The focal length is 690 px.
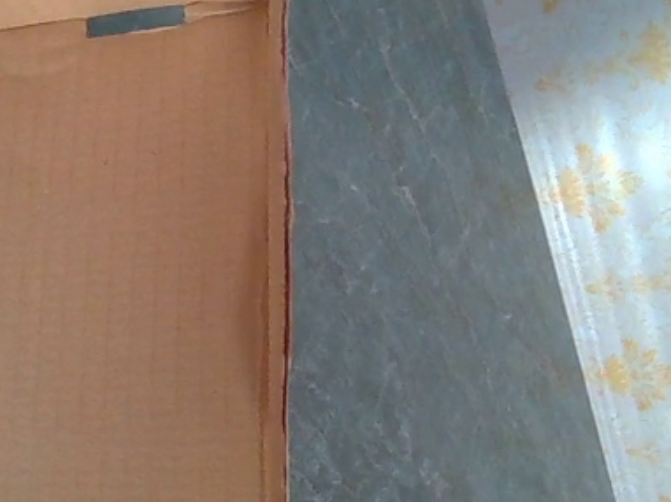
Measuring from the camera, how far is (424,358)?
337mm

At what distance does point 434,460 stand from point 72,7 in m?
0.28

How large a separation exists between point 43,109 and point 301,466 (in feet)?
0.57

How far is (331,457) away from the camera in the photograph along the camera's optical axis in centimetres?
27.2

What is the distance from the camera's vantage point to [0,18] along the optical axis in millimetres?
126

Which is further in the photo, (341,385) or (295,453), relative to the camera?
(341,385)

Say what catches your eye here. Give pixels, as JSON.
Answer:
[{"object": "card wall", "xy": [280, 418]}]

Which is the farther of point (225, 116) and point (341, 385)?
point (341, 385)

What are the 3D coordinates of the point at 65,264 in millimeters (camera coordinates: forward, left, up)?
(124, 50, -2)

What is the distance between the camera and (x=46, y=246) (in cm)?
12.6

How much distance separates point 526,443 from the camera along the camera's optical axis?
424 millimetres

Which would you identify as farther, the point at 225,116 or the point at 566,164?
the point at 566,164

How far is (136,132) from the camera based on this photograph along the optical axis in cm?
12.7

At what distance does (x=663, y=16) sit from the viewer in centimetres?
39.5

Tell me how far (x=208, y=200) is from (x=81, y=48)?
0.123 ft

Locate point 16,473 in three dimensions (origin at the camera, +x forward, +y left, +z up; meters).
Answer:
(0.118, 0.058, -0.040)

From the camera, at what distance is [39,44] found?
0.420ft

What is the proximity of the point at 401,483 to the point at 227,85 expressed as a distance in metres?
0.23
